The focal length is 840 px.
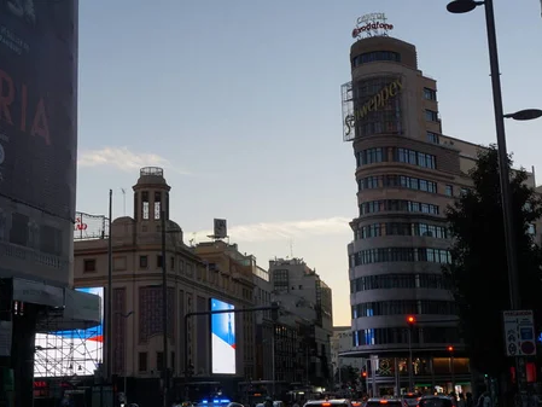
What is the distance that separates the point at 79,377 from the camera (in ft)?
217

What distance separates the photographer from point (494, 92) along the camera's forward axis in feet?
51.1

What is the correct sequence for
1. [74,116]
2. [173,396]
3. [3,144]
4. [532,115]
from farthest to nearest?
[173,396], [74,116], [3,144], [532,115]

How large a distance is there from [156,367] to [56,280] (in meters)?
41.7

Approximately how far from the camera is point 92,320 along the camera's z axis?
3638 centimetres

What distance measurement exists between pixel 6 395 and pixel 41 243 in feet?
21.3

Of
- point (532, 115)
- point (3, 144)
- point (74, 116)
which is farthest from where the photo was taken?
point (74, 116)

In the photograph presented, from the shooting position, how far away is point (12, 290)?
98.3 feet

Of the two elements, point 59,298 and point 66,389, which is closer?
point 59,298

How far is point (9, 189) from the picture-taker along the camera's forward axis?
31349 mm

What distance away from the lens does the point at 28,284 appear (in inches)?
1216

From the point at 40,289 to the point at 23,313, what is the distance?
268 cm

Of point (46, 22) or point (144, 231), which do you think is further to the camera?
point (144, 231)

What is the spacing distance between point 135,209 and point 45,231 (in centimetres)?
4613

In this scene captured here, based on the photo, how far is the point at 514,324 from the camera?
1485 cm

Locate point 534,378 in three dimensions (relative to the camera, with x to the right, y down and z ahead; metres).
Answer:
(5.41, 3.60, 17.13)

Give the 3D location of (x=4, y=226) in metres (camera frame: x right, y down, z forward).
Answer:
(-9.82, 0.85, 31.13)

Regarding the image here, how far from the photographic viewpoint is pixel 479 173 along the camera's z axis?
35.3 m

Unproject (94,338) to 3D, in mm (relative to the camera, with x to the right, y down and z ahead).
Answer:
(-15388, 11811, 73637)

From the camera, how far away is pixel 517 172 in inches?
1410

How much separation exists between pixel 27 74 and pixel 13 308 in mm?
9120

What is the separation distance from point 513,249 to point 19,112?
73.9ft

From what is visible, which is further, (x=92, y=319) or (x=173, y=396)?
(x=173, y=396)
